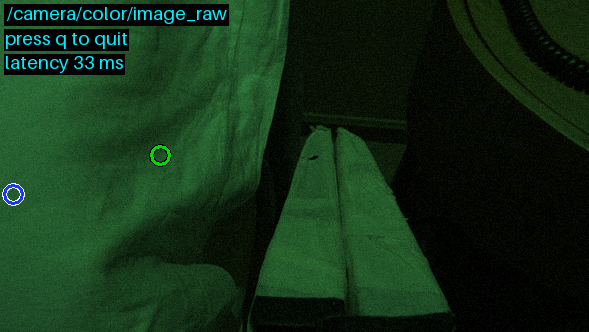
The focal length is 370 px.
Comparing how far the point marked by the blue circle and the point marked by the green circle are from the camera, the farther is the point marked by the green circle.
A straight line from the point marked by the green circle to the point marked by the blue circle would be 2.8 inches long.
